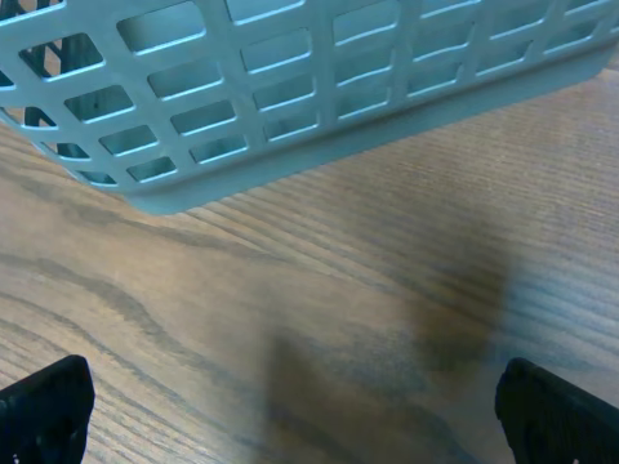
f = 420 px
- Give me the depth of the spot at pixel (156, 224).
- 24.2 cm
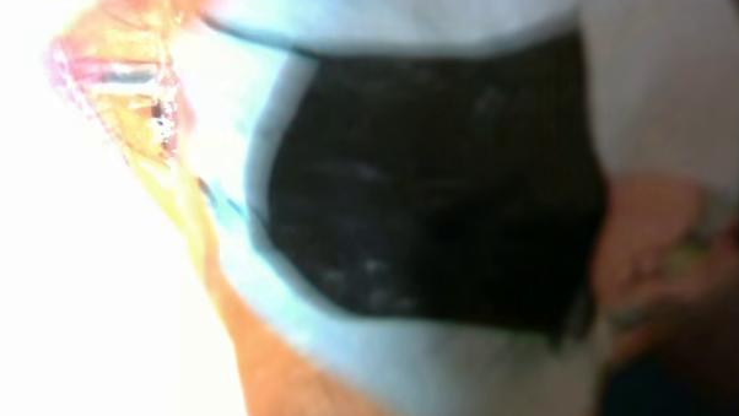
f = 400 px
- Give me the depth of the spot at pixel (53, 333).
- 16.6 cm
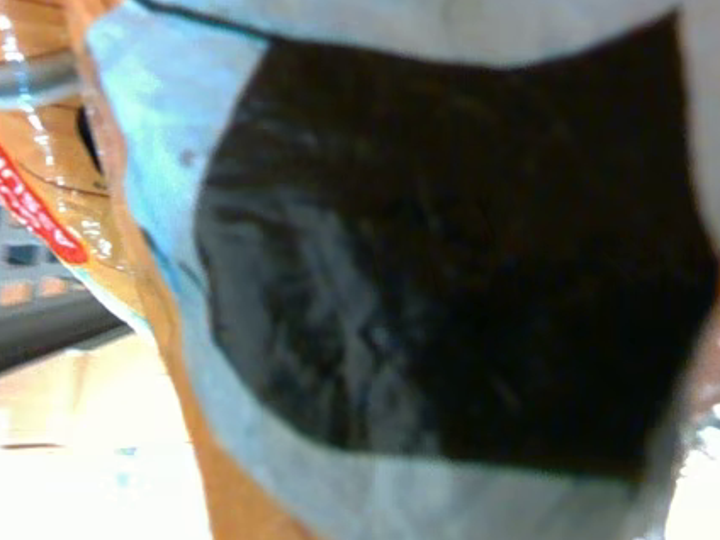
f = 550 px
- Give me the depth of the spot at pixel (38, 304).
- 31.7 cm
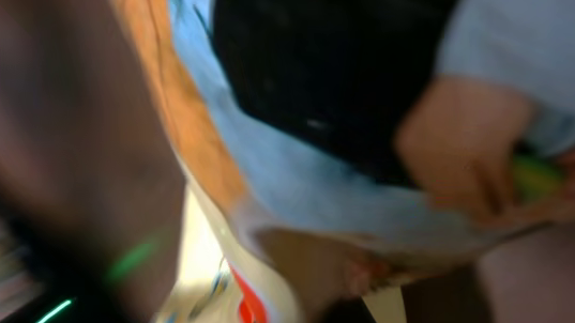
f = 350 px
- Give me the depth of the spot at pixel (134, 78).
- 15.8 cm
